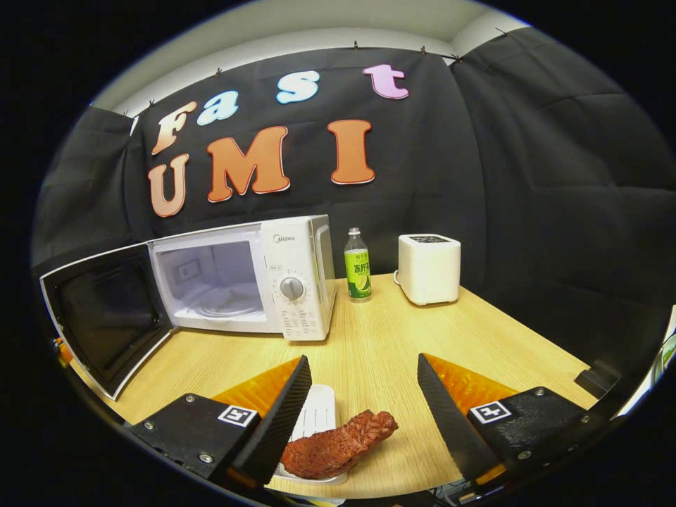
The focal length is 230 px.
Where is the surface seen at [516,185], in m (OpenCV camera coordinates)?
(0.624, -0.286, 0.567)

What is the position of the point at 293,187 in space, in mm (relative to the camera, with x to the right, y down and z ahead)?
(-158, -257, 731)

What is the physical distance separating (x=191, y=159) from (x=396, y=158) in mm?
821

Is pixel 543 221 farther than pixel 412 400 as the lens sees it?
Yes

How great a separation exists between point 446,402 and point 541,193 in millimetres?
816

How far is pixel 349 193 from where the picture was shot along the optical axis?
731mm

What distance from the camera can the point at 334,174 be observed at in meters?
0.718

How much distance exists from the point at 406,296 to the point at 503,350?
27.8cm

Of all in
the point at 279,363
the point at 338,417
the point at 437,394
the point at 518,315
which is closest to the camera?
the point at 437,394

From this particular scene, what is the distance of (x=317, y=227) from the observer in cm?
39.6

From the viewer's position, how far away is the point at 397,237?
75.6 cm

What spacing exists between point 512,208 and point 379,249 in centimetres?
53.2

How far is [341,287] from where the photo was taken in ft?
2.209

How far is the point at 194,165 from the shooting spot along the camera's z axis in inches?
27.90

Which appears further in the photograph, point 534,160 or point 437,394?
point 534,160

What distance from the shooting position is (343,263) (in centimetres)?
77.9

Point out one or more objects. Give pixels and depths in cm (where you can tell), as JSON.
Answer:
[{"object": "bottle", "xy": [356, 265], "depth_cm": 52.7}, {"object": "toaster", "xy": [429, 270], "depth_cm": 43.0}, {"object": "meat", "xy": [338, 444]}, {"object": "table", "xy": [401, 344], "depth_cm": 33.4}, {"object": "microwave", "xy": [291, 274], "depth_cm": 33.6}]

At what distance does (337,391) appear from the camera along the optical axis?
0.242 m
